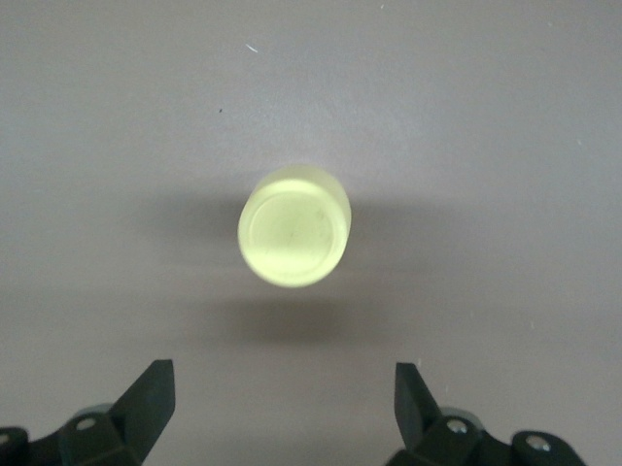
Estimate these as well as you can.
<question>Are the gripper fingertips closer than 130 mm to the yellow cup?</question>
<answer>Yes</answer>
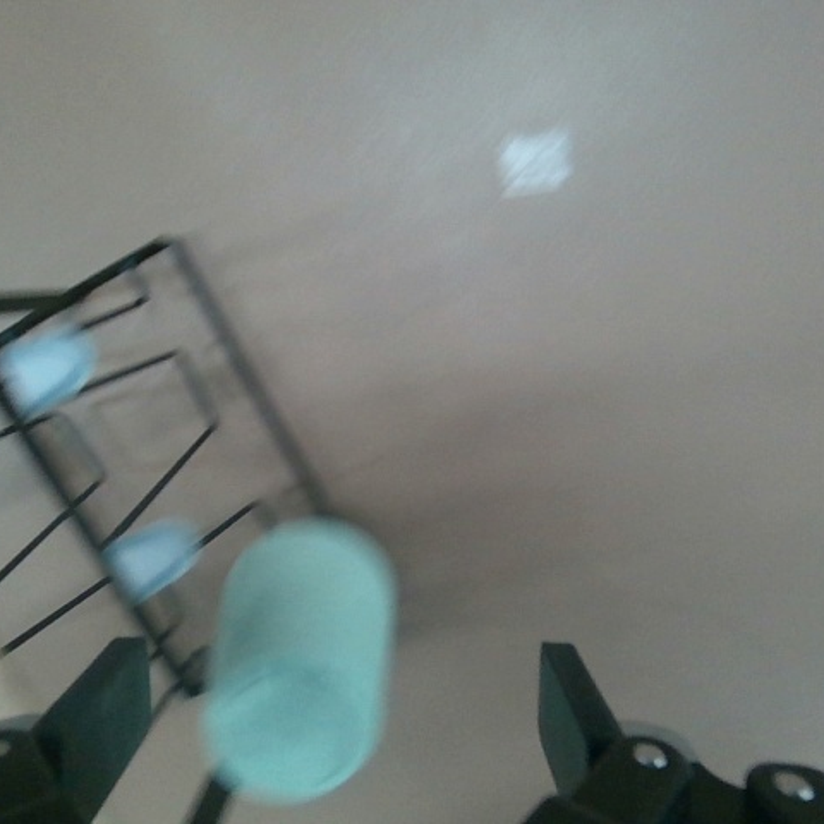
<question>Are the gripper fingertips closer than 34 mm to the sage green cup?</question>
<answer>No</answer>
